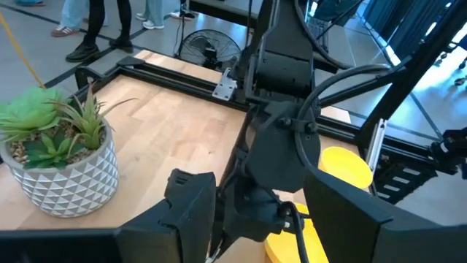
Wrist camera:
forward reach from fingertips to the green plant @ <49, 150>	17.3 centimeters
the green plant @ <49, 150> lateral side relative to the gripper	Left
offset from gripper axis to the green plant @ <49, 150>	24.6 centimeters to the left and 6.5 centimeters down
